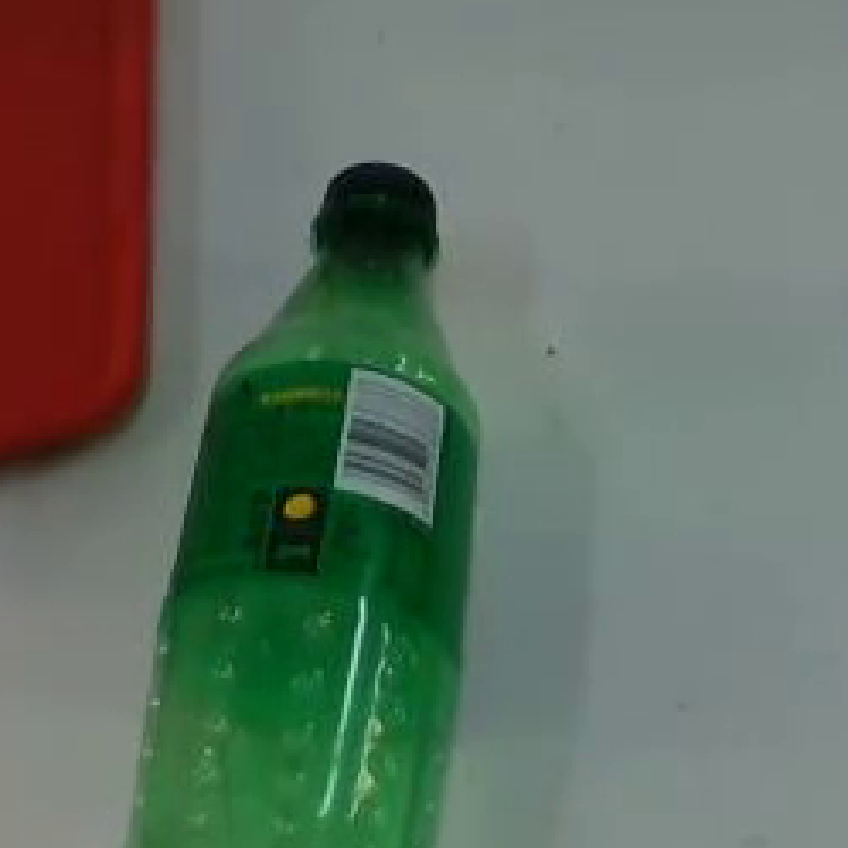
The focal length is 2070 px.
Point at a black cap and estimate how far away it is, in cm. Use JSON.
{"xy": [379, 212], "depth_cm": 50.4}
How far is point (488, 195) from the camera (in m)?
0.568
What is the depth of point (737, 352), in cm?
53.1
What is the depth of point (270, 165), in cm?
57.4
